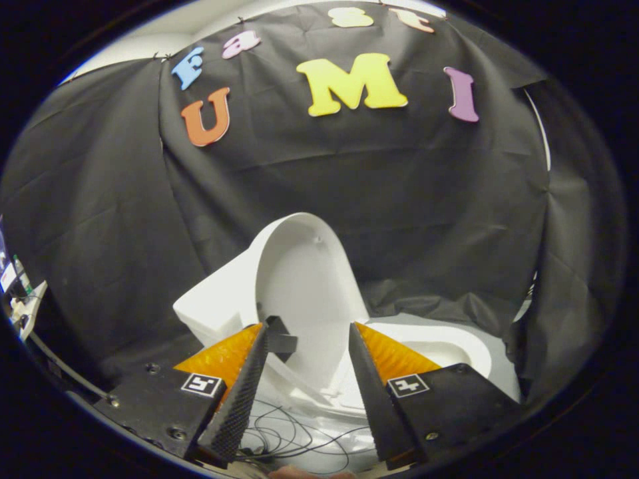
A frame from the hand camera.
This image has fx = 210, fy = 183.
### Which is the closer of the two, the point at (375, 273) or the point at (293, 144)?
the point at (293, 144)

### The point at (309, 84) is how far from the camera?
585 millimetres

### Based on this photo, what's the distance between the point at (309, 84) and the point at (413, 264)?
959 millimetres

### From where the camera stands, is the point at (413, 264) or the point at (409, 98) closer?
the point at (409, 98)

